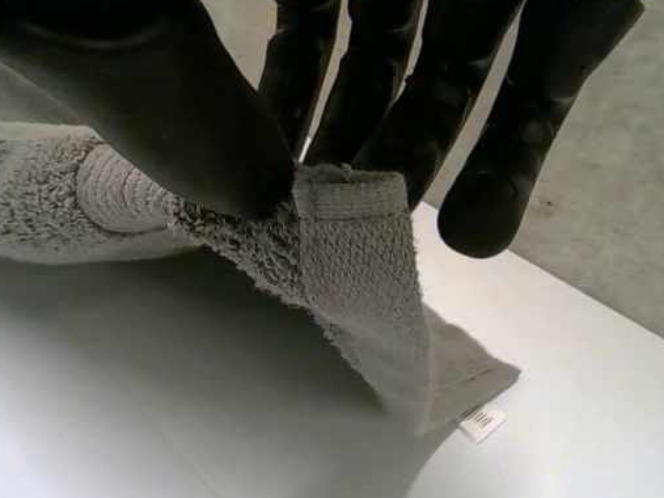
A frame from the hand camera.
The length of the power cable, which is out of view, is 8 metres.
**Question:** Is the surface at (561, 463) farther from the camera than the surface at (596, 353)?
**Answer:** no

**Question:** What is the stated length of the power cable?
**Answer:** The power cable is stated to be 8 metres long.

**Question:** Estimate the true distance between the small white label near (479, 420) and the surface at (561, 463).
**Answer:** 64 millimetres

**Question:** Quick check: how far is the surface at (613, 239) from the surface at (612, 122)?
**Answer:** 135 millimetres

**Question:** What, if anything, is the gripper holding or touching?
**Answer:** A grey towel

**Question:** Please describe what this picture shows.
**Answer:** A black robotic hand is holding part of a grey terry-cloth towel above a white surface, with a plain grey area in the background.

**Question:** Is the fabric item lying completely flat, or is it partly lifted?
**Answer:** Partly lifted

